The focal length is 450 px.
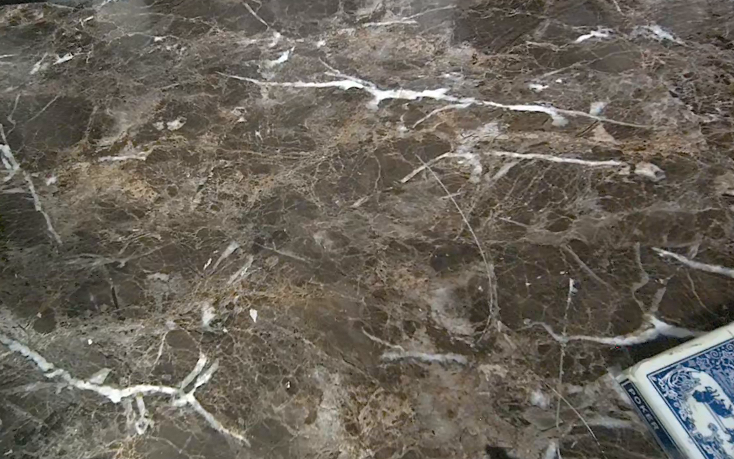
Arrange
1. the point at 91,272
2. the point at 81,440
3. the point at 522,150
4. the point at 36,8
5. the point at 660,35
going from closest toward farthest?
1. the point at 81,440
2. the point at 91,272
3. the point at 522,150
4. the point at 660,35
5. the point at 36,8

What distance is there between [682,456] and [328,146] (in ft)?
0.853

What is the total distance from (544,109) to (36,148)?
1.361 feet

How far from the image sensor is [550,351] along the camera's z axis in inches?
10.84

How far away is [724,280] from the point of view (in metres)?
0.297

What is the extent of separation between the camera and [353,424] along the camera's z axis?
253 millimetres

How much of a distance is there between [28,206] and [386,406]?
306mm

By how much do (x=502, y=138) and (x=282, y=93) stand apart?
0.580ft

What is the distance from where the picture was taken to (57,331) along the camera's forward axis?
0.272m

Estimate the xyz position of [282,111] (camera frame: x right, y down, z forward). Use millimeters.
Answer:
(-71, -90, 359)

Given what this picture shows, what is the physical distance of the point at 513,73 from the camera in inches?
14.77

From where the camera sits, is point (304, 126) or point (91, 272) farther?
point (304, 126)

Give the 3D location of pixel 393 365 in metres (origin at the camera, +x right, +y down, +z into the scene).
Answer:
(0.013, 0.074, 0.269)

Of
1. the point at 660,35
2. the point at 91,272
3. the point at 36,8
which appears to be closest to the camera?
the point at 91,272

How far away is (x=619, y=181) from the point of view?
1.077ft

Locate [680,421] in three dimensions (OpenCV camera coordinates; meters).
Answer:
(0.147, 0.085, 0.242)

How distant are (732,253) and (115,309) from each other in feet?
1.272

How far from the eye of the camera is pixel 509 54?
0.386m

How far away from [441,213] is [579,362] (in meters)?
0.112

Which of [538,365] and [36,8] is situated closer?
[538,365]

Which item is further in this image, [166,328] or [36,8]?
[36,8]

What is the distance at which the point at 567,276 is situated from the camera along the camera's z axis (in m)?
0.296

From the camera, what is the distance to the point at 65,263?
29.5cm
